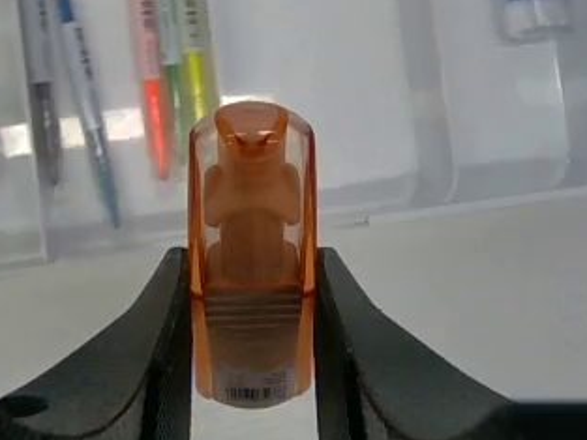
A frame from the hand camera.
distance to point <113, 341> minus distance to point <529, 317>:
-30.1 centimetres
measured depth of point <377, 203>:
36.6 centimetres
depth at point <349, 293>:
11.9 centimetres
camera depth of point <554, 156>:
39.3 centimetres
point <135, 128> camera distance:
33.3 centimetres
